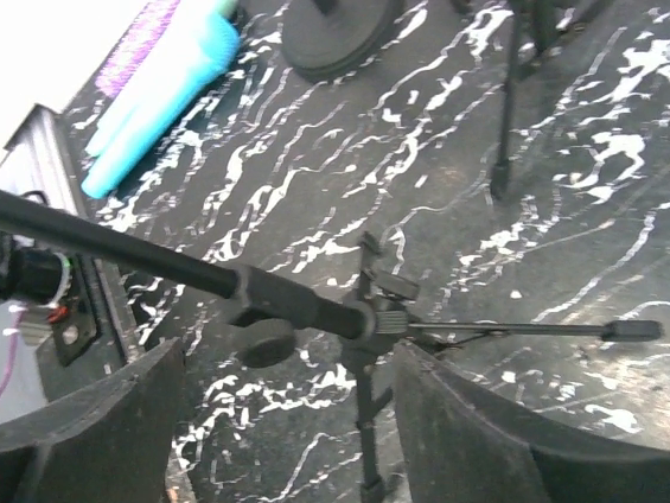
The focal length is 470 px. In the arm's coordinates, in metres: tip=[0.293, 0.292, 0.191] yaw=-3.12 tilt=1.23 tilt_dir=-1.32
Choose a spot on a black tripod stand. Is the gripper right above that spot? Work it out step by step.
Black tripod stand: pixel (270, 307)
Going straight down, the gripper lands at: (438, 390)
Error right in the image ≈ -0.011 m
Error up in the image ≈ 0.017 m
Image right, in the arm's axes = (cos(yaw), sin(yaw)) = (cos(-3.12), sin(-3.12)) = (-1.000, -0.022)
Image up, in the arm's axes = (-sin(yaw), cos(yaw)) = (0.022, -1.000)
Move = error right × image right + error up × image up = -0.011 × (-1.000, -0.022) + 0.017 × (0.022, -1.000) = (0.011, -0.017) m
Goal = tip + move = (0.293, 0.292) + (0.011, -0.017) = (0.304, 0.275) m
Distance to move = √(0.011² + (-0.017)²) = 0.02025 m
Lined up (within 0.02 m)? 0.02025 ≥ 0.02, so no
